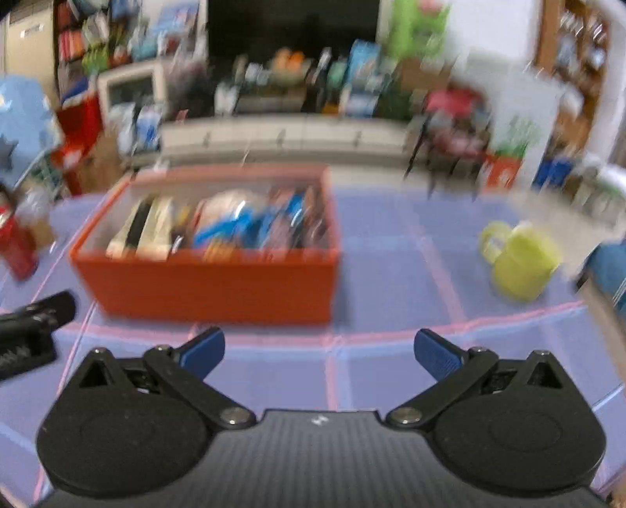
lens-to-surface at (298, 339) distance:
0.30 meters.
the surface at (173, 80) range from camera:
1.28 meters.
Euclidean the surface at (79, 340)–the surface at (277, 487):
0.37 meters.
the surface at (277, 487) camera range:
0.04 meters.
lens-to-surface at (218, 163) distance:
1.51 meters.
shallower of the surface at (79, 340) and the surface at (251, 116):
The surface at (79, 340).
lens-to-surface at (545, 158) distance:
1.65 meters.
